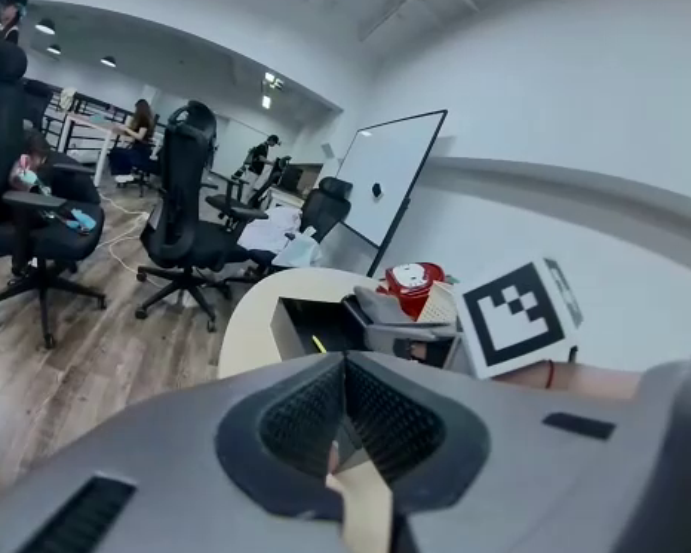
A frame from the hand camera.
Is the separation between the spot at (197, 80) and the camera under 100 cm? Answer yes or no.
no

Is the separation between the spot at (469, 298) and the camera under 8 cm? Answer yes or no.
no

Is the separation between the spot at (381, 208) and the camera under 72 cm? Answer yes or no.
no

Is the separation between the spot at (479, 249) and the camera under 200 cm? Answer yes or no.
yes

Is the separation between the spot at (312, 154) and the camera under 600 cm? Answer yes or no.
yes

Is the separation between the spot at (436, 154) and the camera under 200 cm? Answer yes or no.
yes

